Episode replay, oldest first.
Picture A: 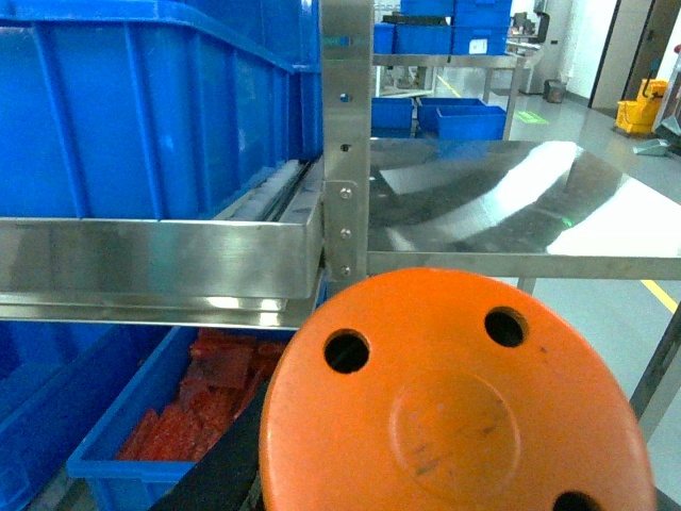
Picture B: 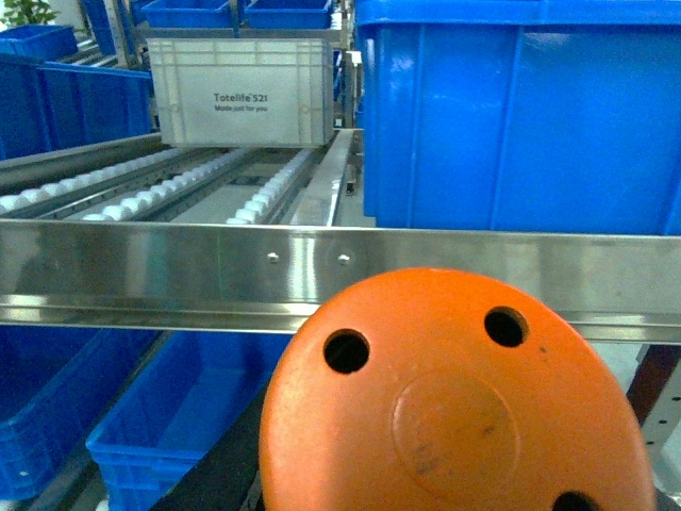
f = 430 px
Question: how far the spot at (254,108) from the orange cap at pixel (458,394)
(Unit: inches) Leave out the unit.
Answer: 38.3

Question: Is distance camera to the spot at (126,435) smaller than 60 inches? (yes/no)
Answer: yes

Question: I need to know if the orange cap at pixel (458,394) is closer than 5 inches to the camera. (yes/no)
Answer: yes

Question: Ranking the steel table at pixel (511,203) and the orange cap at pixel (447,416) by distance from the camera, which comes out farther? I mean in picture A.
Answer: steel table

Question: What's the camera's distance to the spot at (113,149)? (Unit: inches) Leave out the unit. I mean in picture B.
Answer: 33.4

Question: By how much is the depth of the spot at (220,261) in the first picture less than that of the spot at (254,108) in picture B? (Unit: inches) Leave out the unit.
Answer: 23.0

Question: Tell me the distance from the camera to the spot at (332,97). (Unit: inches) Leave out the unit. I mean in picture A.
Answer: 16.5

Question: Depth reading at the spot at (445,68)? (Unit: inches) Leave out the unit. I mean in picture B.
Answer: 11.6

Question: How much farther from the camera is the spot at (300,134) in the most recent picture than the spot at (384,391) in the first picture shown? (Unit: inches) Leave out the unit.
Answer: 34.9

